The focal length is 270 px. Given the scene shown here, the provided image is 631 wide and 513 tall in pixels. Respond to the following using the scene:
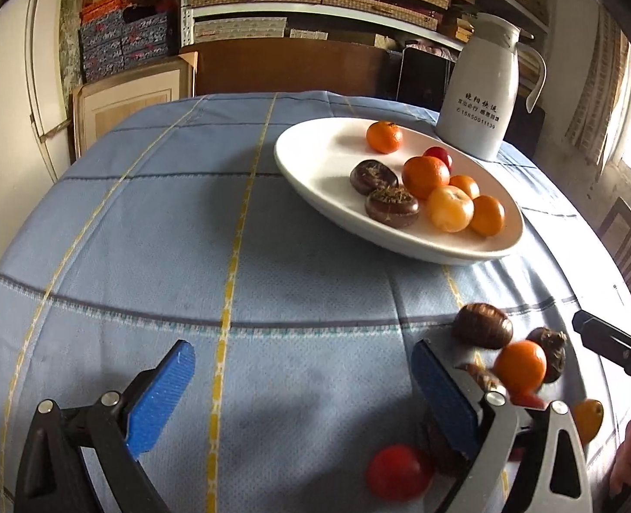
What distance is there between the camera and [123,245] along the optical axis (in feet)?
0.57

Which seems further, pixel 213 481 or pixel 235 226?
pixel 235 226

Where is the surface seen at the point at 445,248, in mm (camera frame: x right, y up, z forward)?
(79, 5, 148)

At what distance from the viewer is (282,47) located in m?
0.86

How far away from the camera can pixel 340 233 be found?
8.12 inches

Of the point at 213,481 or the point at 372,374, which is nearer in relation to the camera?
the point at 213,481

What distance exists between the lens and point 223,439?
98 mm

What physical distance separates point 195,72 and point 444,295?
1180mm

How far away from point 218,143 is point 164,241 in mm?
183

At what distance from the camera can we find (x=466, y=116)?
379mm

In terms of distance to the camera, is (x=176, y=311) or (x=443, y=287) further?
(x=443, y=287)

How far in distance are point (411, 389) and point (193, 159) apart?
30.5 centimetres

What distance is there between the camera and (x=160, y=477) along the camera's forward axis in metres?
0.08

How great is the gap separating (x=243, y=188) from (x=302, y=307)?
136 mm

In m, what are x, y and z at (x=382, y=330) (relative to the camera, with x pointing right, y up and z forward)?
(0.040, -0.043, 0.151)

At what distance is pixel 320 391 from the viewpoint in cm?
12.2

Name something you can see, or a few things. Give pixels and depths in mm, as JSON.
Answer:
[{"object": "dark brown fruit", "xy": [481, 326], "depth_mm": 134}, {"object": "red fruit", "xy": [397, 471], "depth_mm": 82}, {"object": "tall white jug", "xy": [479, 100], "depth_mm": 345}, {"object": "white plate", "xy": [306, 165], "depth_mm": 252}]

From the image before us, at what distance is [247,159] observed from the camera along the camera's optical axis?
0.28 metres
